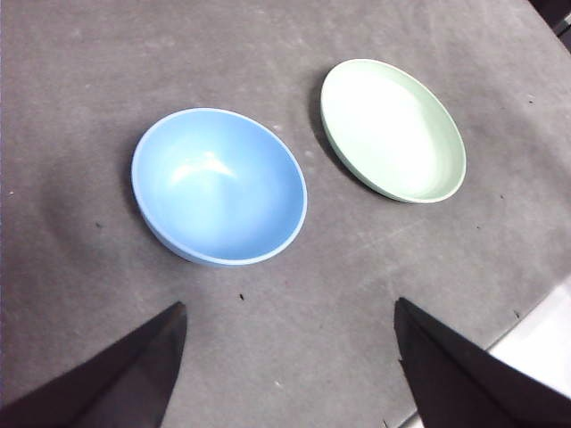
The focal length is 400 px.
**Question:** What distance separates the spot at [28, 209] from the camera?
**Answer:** Somewhere near 29.7 centimetres.

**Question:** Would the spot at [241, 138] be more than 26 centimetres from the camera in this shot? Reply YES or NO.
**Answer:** YES

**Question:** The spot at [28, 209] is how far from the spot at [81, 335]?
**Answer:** About 10.2 centimetres apart.

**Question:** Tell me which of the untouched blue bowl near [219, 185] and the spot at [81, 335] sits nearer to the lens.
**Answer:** It's the spot at [81, 335].

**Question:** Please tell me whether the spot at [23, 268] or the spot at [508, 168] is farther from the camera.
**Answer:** Farther: the spot at [508, 168]

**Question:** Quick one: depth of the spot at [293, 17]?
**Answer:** It's 52.9 centimetres away.

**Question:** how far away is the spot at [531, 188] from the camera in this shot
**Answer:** About 58.5 centimetres.

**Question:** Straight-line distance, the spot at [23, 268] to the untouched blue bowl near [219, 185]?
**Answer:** That's roughly 15.9 centimetres.

